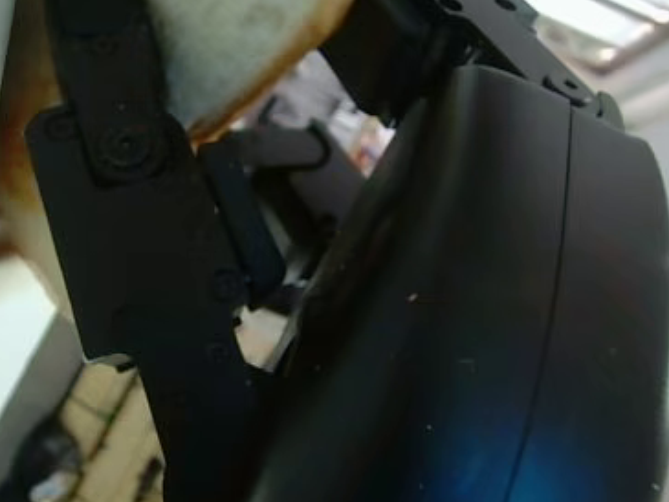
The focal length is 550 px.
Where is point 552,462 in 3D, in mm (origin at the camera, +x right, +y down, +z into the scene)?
(21, 20, 58)

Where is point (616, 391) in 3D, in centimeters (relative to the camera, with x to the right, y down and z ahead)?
(2.9, 1.4, 6.2)

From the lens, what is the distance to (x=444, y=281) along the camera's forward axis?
0.202 feet

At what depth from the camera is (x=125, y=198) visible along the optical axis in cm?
7.4

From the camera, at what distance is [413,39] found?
93 millimetres

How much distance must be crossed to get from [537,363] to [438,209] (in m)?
0.019

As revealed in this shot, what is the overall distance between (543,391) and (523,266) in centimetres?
1.3

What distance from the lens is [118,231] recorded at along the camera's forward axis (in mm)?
73

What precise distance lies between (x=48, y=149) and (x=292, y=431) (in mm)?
51

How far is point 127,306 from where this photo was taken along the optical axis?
2.82 inches

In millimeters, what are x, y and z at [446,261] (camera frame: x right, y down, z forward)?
(12, 1, 63)

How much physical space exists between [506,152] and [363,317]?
2.7 cm

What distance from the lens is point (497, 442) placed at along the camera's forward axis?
5.7cm

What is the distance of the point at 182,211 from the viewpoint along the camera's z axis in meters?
0.075

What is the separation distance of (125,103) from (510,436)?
0.065 meters

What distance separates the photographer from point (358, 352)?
0.202 feet

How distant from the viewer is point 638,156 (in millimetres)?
78
